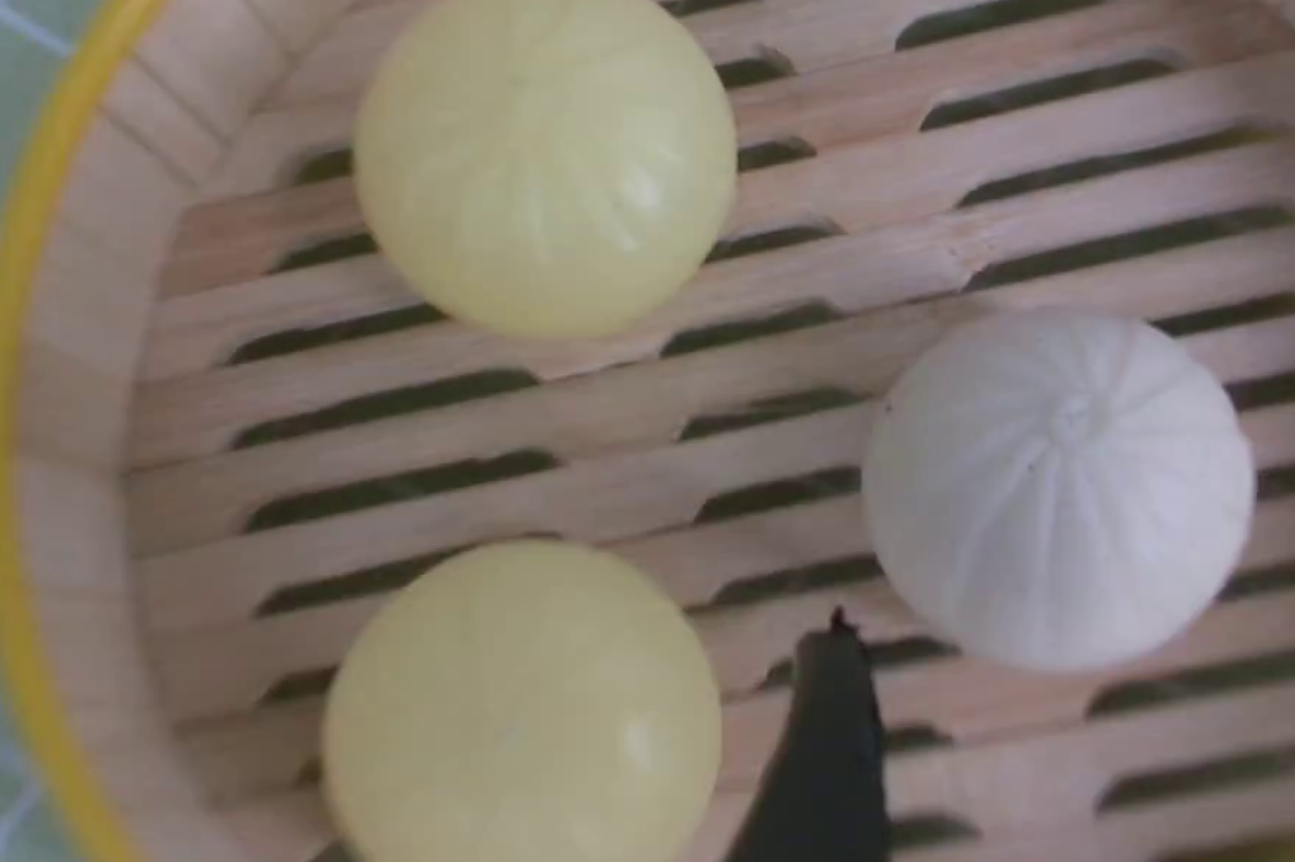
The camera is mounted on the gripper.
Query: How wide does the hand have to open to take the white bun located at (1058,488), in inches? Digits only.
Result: 2.0
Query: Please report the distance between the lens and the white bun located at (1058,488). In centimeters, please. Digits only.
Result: 16.5
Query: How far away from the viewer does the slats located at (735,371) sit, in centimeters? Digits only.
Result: 21.3
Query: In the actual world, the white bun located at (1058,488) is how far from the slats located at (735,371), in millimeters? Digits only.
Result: 63
